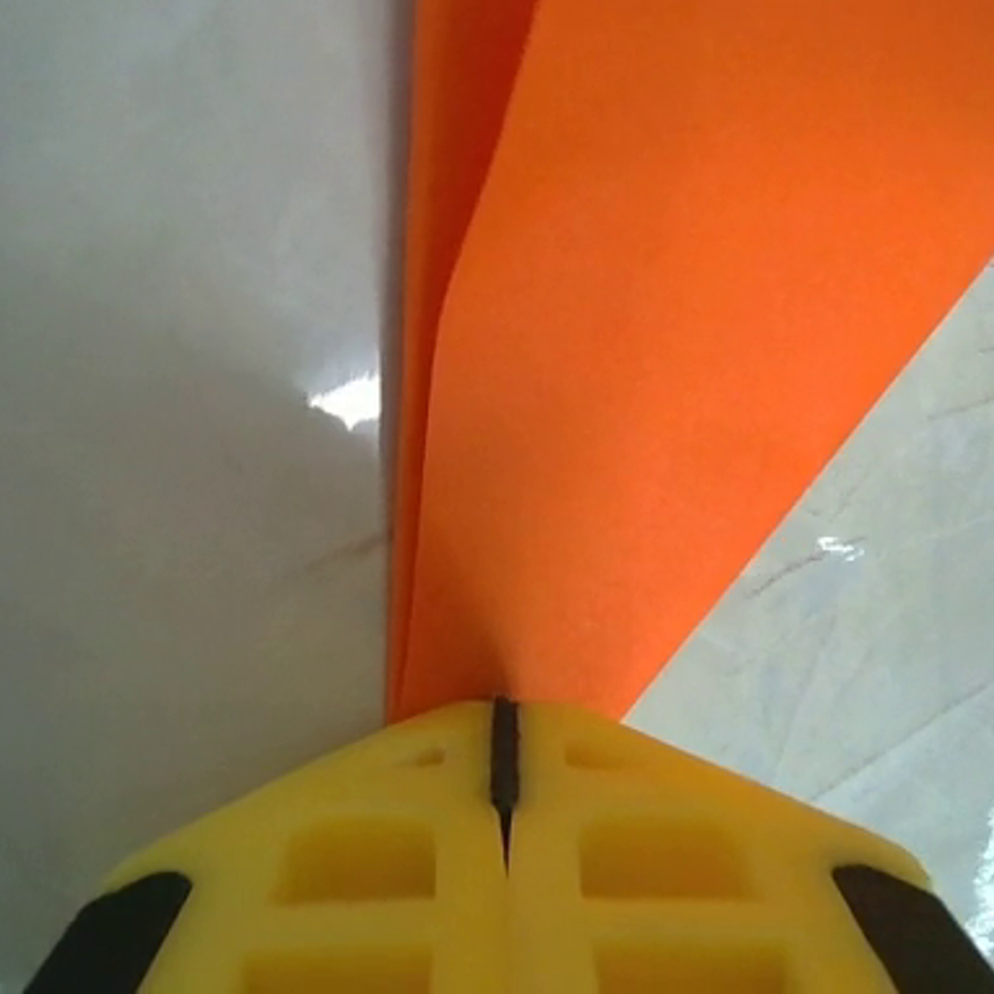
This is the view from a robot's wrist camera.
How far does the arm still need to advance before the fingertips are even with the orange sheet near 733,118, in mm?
Approx. 19 mm

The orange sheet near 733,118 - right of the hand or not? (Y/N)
Y

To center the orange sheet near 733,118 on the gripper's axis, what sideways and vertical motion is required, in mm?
Right by 19 mm and up by 54 mm

